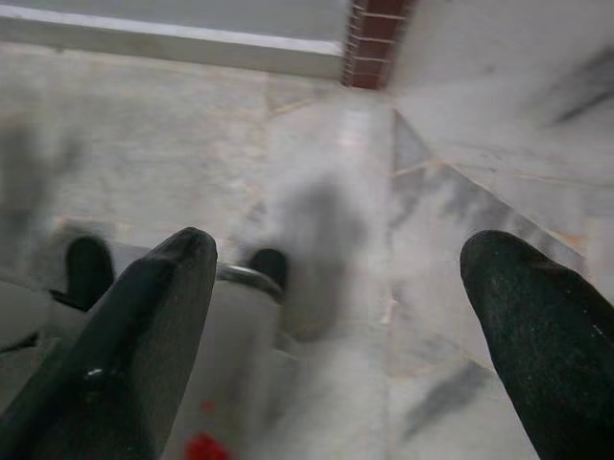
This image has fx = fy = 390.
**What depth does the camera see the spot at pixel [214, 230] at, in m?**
0.648 meters

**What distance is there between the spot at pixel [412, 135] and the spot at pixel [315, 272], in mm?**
279 millimeters

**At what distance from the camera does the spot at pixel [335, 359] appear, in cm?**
62.9 centimeters

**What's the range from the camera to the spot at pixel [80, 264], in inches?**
24.1 inches

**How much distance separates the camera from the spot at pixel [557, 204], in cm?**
64.0 centimeters

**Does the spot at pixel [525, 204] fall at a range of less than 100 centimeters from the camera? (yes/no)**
Yes

